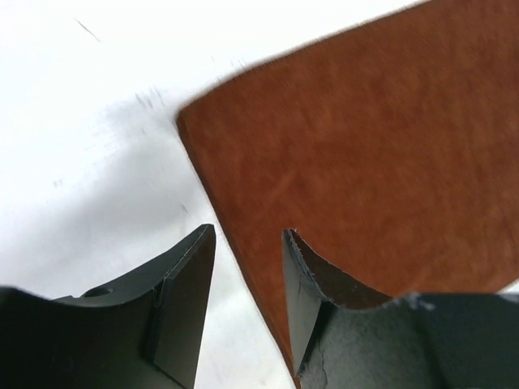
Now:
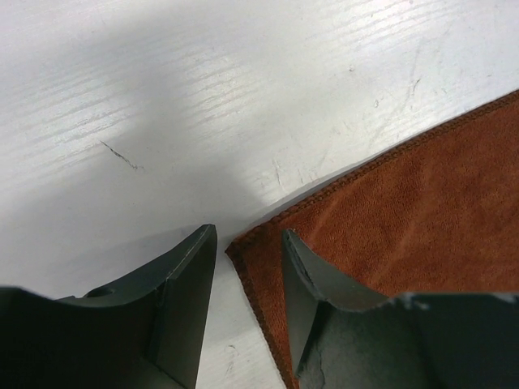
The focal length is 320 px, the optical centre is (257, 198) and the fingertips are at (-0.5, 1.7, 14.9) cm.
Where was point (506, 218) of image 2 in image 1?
[411, 117]
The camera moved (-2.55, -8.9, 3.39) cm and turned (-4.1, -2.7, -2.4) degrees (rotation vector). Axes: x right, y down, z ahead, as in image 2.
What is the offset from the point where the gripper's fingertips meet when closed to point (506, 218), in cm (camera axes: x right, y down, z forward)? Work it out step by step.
In image 1: (411, 117)
Lens distortion: small
Without the rotation = (411, 117) rotated by (4.1, 2.7, 2.4) degrees = (437, 97)
Shift in y = 97 − 218 = -121 px
Pixels from centre = 97 − 198 = -101 px
Depth = (focal length × move down − pixels from centre × move ahead) ÷ shift = (320 × (-8.9) − (-101) × 3.39) ÷ (-121) = (-2848 − (-342.39)) ÷ (-121) = -2505.61 ÷ (-121) = 20.7 cm
Right of the camera ≈ 16.3 cm
Down from the camera ≈ 1.3 cm
Offset = (right, down, depth) − fingertips = (16.3, 1.3, 20.7) − (-0.5, 1.7, 14.9) = (16.8, -0.4, 5.8) cm
Would the fingertips close on that exact spot? no
